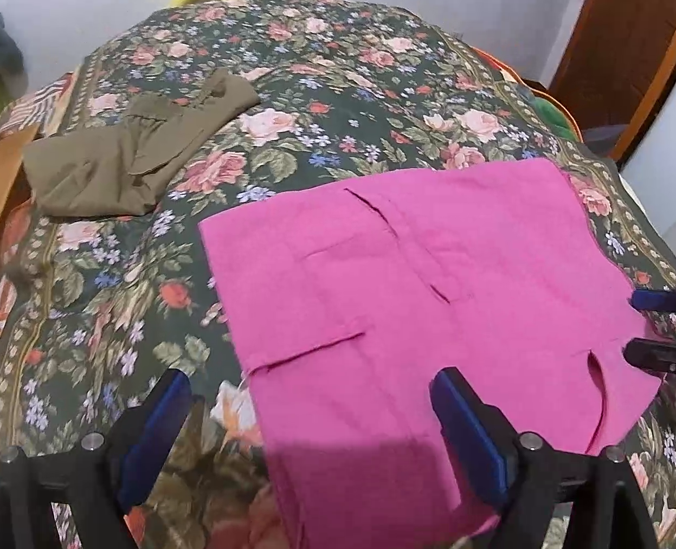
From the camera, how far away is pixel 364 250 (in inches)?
6.69

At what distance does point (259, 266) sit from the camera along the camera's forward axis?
0.162m

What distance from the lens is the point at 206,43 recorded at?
472mm

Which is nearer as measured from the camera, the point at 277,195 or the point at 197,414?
the point at 197,414

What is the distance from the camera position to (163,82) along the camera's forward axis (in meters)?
0.434

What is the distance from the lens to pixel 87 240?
0.269 meters

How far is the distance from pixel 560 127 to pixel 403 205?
1.300ft

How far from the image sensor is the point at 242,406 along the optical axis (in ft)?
0.417

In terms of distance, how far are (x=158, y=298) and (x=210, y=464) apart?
9.7 centimetres

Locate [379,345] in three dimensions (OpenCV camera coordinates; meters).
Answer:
(0.017, 0.028, 0.132)

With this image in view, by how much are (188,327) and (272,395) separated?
0.065 metres

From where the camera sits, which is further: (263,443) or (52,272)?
(52,272)

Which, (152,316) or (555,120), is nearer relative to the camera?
(152,316)

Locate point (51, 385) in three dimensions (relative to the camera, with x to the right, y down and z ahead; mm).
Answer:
(-229, 89, 183)

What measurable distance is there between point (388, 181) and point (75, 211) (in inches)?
12.73

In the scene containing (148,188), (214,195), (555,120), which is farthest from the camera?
(555,120)

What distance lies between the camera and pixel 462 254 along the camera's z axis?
17.9cm

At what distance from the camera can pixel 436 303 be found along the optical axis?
15.1cm

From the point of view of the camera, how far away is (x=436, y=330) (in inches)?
5.52

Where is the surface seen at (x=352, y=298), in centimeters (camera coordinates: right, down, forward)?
(0.7, 1.1, 14.8)

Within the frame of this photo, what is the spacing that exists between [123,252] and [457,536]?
1.168 ft

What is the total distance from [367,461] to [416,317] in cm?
6.6

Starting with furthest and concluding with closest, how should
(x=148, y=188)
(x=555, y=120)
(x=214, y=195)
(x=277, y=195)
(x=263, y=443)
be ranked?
1. (x=555, y=120)
2. (x=148, y=188)
3. (x=214, y=195)
4. (x=277, y=195)
5. (x=263, y=443)
